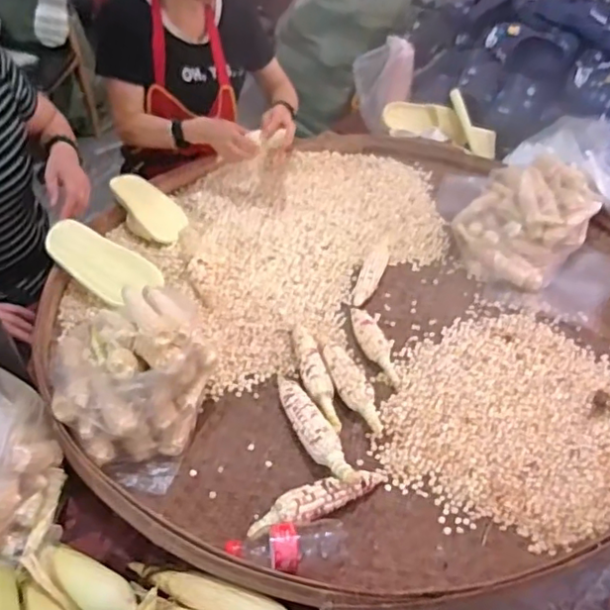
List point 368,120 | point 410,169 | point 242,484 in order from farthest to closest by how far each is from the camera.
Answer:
point 368,120 > point 410,169 > point 242,484

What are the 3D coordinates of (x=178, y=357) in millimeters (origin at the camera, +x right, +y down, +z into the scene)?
(-177, 78, 813)

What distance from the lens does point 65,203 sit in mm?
1137

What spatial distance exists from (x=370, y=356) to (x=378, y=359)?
0.016m

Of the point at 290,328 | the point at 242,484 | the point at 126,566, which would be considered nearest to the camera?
the point at 126,566

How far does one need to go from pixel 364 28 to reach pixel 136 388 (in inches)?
84.93

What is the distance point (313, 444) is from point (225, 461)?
0.473 ft

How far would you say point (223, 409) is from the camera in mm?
958

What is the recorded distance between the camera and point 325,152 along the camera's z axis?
1.613m

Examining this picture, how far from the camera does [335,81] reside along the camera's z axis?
2.623m

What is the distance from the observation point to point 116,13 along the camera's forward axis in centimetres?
210.3

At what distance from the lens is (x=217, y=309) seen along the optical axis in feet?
3.610

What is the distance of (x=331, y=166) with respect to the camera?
156.2cm

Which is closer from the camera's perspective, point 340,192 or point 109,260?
point 109,260

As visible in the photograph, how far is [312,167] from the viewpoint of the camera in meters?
1.548

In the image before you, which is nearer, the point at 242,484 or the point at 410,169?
the point at 242,484

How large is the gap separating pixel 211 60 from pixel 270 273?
0.541m

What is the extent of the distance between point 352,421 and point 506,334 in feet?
1.253

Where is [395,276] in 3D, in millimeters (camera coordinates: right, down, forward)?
(194, -54, 1240)

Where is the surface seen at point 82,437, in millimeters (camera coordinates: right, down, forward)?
(-318, 192, 815)

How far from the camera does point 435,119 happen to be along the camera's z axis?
5.388 ft

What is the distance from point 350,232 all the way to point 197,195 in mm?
373

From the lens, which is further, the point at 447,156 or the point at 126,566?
the point at 447,156
